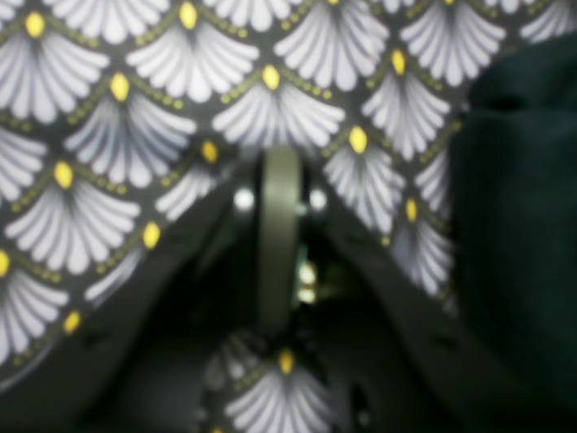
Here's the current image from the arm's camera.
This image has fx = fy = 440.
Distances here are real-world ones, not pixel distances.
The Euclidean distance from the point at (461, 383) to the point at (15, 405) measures 5.8 centimeters.
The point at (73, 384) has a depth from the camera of 5.6 centimeters.
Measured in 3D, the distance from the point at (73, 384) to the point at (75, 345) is 0.8 centimeters.
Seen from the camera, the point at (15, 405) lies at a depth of 5.3 centimeters.
